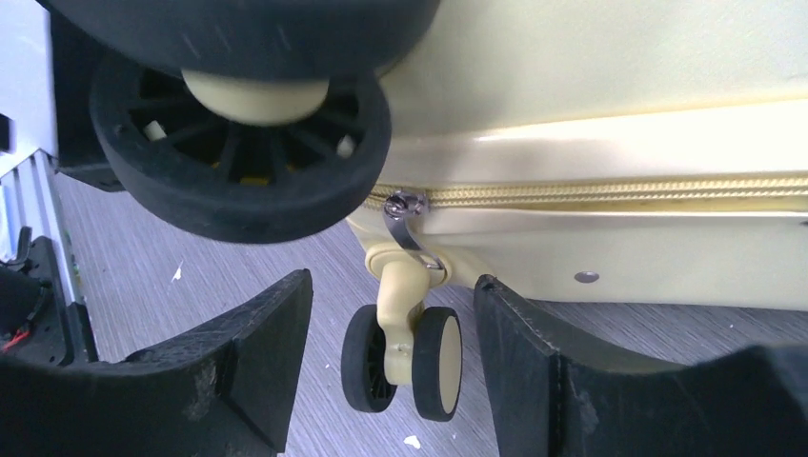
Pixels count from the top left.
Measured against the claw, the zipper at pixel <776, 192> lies right.
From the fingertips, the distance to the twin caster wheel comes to 0.051 meters.
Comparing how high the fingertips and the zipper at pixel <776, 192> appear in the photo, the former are lower.
